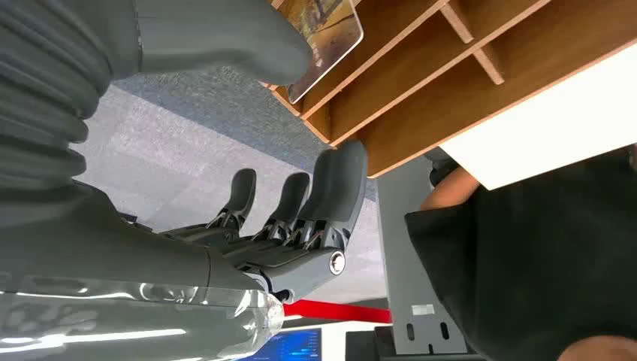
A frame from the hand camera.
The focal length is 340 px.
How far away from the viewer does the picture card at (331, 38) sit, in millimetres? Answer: About 160 mm from the camera.
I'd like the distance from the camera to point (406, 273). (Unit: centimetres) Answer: Estimated at 95.4 cm.
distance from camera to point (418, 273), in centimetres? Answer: Estimated at 94.4 cm.
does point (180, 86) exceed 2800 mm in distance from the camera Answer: No
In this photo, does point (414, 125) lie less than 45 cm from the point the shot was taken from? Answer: Yes
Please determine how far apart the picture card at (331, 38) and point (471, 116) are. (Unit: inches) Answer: It's about 3.2 in.
